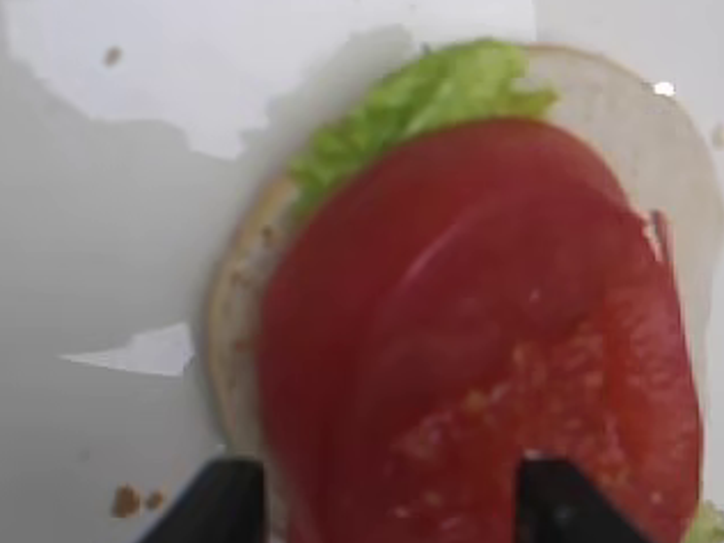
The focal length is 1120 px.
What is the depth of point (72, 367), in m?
0.162
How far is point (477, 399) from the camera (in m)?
0.153
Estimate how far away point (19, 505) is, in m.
0.165
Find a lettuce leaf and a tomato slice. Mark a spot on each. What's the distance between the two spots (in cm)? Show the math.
Lettuce leaf: pixel (461, 83), depth ≈ 15.3 cm
Tomato slice: pixel (470, 312), depth ≈ 14.7 cm
Offset across the image ≈ 3.1 cm
Depth offset = 15.3 − 14.7 = 0.6 cm
Distance = √(offset across the image² + depth offset²) = √(3.1² + 0.6²) = 3.2 cm
